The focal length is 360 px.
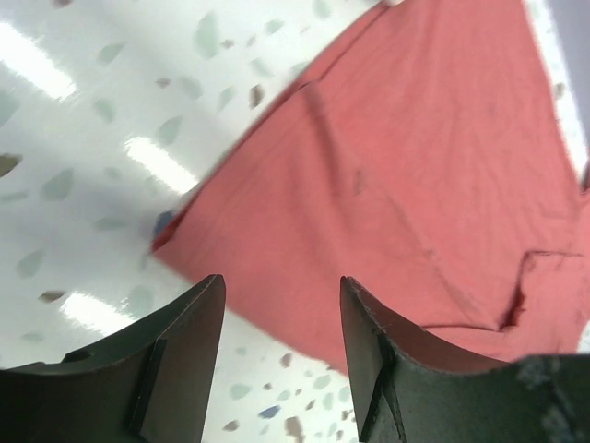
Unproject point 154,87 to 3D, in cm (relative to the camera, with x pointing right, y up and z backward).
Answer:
(-7.3, 6.9, -17.8)

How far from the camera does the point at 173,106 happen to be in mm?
185

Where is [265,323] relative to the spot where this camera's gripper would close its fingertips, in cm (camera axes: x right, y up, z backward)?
(-1.5, -4.1, -9.1)

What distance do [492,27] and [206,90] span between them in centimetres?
27.5

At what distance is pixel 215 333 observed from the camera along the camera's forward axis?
5.08 inches

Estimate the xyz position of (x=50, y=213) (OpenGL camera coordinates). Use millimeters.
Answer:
(-116, 5, -164)

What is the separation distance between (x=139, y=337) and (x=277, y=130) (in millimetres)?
158

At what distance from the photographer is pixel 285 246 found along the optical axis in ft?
0.770

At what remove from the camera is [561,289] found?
1.670 feet

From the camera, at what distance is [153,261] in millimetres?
193

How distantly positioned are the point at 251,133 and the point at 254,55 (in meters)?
0.043

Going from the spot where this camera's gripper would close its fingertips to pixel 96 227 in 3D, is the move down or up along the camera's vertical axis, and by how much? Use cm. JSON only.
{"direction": "up", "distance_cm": 2.3}

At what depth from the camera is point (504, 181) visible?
0.375 m

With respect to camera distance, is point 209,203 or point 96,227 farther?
point 209,203

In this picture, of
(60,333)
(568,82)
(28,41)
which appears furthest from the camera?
(568,82)

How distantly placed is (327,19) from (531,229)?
1.166ft

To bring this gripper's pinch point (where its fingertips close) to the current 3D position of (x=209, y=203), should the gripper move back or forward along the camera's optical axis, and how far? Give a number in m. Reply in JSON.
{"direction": "forward", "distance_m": 0.052}

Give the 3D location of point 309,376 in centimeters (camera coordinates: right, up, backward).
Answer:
(0.6, -11.4, -27.1)

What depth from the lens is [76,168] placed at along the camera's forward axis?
166 mm

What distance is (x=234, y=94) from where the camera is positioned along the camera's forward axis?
7.93 inches

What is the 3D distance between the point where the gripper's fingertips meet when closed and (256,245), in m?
0.078

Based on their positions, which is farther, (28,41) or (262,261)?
(262,261)

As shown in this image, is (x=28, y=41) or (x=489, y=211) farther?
(x=489, y=211)

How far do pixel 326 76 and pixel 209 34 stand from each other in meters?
0.078

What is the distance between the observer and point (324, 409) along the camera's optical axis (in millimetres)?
286

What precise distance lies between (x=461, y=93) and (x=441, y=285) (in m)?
0.176

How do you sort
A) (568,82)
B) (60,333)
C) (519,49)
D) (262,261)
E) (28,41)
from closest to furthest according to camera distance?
(28,41), (60,333), (262,261), (519,49), (568,82)
